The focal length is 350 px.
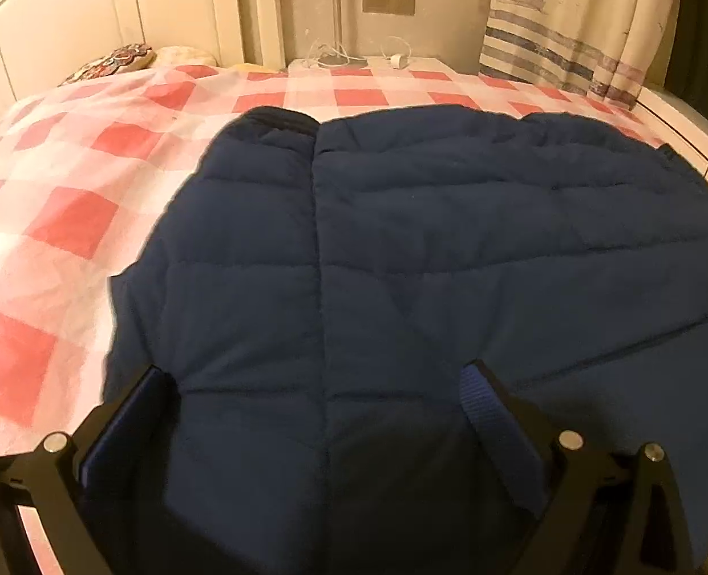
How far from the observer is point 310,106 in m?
0.335

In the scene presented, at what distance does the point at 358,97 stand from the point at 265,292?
12.67 inches

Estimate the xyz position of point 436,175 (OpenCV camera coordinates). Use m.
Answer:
(0.041, -0.053, 0.160)

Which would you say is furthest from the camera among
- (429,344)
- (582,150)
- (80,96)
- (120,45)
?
(120,45)

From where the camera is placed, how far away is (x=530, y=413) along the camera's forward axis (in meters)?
0.083

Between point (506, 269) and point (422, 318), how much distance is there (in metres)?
0.040

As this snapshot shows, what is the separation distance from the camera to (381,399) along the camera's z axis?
4.05 inches

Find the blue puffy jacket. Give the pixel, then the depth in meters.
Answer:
[428,247], 0.132 meters

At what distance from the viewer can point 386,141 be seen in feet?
0.651

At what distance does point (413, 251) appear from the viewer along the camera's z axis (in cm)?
13.2

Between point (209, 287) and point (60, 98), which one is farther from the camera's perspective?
point (60, 98)

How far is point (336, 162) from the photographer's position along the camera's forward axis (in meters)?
0.174

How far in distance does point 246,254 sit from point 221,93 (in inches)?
13.18

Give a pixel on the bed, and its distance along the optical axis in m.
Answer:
(28, 247), 0.146 m

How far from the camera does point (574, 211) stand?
0.472 ft

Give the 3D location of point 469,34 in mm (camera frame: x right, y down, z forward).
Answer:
(437, -865, 948)

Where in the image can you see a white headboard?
(85, 1)

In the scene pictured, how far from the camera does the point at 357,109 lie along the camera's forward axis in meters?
0.332

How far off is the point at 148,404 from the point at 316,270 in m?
0.074

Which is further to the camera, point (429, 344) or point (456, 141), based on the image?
point (456, 141)
